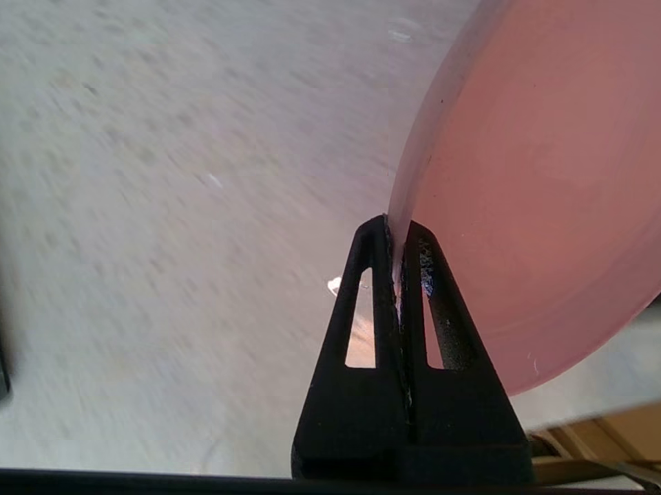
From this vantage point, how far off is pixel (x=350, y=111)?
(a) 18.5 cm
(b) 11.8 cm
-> a
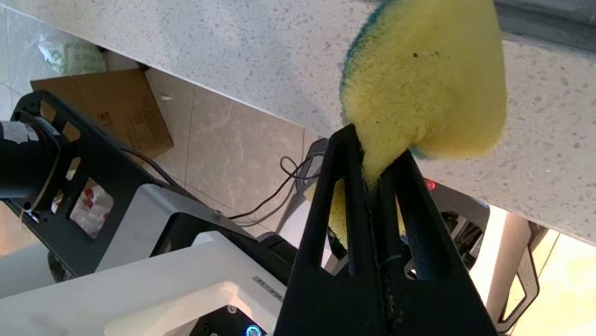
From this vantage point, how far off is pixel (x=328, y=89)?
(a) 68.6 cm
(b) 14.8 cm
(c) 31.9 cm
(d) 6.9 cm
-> c
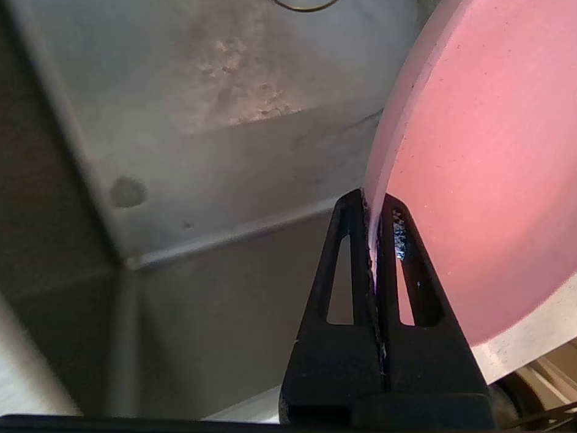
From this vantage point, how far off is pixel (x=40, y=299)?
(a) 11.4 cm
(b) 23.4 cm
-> b
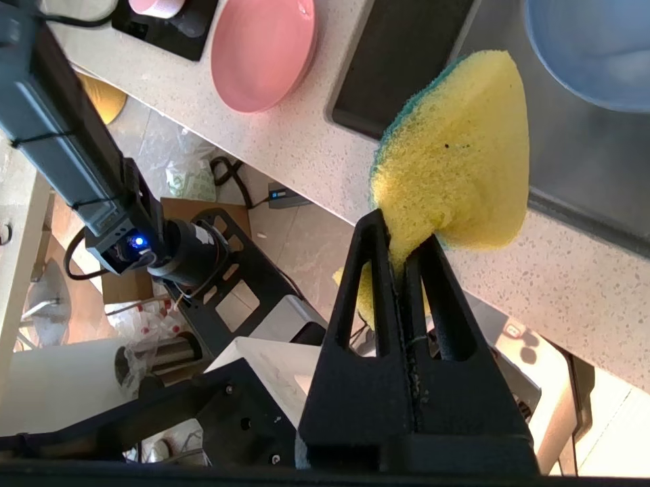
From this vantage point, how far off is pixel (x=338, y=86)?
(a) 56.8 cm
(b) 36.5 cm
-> a
